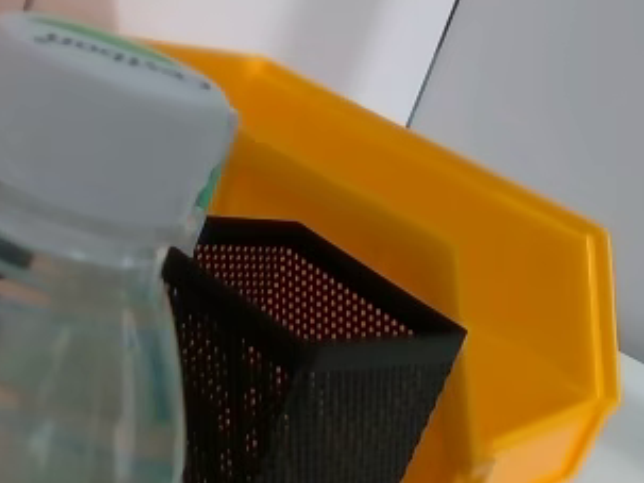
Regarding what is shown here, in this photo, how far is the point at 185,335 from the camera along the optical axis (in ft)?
1.063

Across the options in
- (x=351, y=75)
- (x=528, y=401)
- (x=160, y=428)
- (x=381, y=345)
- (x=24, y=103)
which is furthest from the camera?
(x=351, y=75)

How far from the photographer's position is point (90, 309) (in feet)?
0.540

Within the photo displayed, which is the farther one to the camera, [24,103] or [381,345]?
[381,345]

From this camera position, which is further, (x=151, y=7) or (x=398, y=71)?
(x=398, y=71)

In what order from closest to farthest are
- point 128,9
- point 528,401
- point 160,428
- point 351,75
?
point 160,428, point 528,401, point 128,9, point 351,75

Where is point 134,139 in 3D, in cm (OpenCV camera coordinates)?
(-2.2, -1.2, 15.4)

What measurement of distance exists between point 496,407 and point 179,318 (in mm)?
211

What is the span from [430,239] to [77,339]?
0.771 ft

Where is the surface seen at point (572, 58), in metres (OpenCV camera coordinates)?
(0.166, -0.121, 0.866)

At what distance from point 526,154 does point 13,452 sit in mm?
750

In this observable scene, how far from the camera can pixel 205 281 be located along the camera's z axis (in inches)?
12.59

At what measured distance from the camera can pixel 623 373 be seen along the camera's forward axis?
2.566 feet

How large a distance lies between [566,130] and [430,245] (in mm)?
503

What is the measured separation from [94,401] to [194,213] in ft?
0.090

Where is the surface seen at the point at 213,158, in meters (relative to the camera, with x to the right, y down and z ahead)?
(-0.014, -0.010, 0.165)

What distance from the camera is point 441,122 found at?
914 millimetres

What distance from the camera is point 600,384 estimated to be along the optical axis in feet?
1.655

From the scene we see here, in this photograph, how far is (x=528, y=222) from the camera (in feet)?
1.699

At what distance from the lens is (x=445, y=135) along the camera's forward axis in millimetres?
914

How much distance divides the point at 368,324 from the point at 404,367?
39mm

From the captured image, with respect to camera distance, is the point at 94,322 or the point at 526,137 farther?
the point at 526,137

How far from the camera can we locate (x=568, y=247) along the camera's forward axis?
50.9 cm
